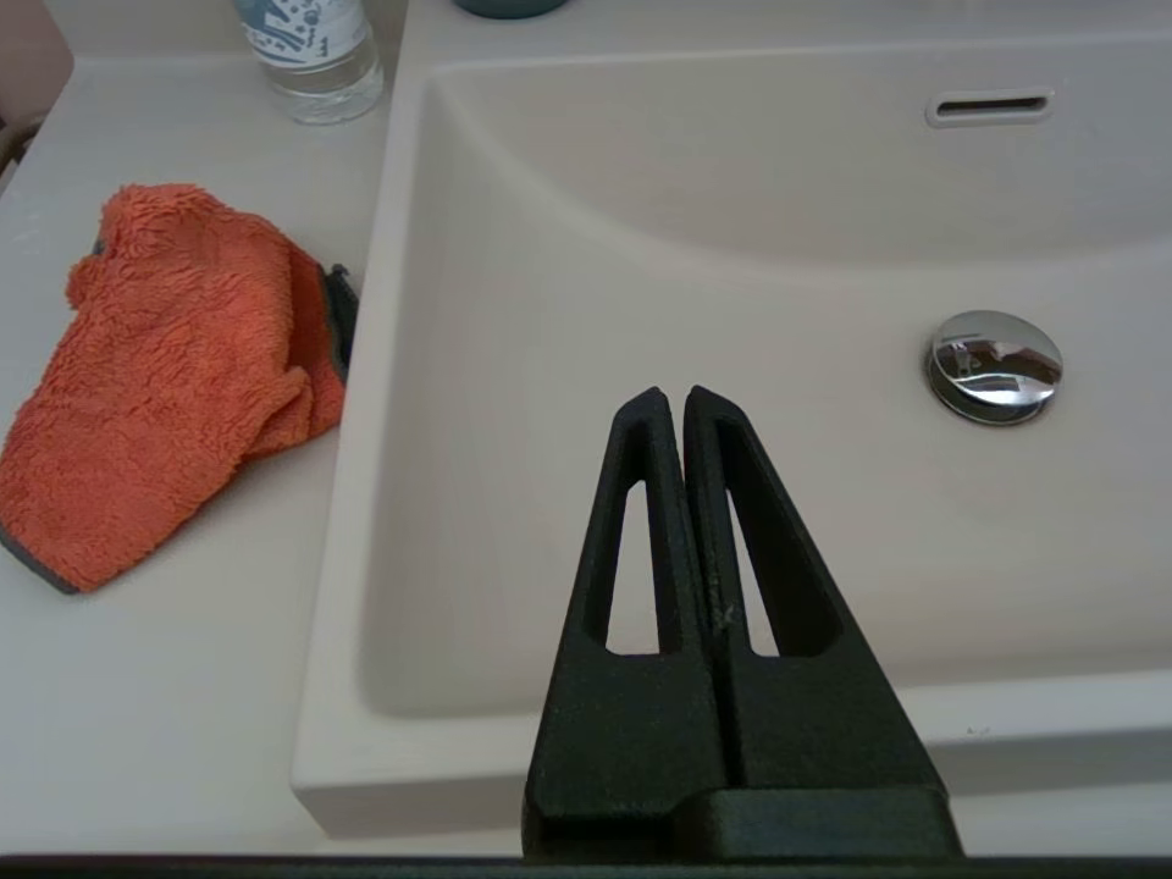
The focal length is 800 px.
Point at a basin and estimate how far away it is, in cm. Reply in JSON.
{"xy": [680, 267], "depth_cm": 46.2}
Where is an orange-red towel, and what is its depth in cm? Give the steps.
Pixel: (167, 377)
Edges: (81, 592), (266, 221)
Size in pixels = sqrt((266 - 81)**2 + (592 - 221)**2) = 415 px
Physical size ~ 16.6 cm
Depth = focal length * physical size / size in pixels = 800 * 16.6 / 415 = 32.0 cm
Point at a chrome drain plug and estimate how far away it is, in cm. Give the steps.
Pixel: (993, 364)
Edges: (931, 341), (1055, 396)
Size in pixels = sqrt((1055 - 931)**2 + (396 - 341)**2) = 136 px
Physical size ~ 6.7 cm
Depth = focal length * physical size / size in pixels = 800 * 6.7 / 136 = 39.4 cm
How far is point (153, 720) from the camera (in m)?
0.277
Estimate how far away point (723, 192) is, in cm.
44.6
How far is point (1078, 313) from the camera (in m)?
0.447
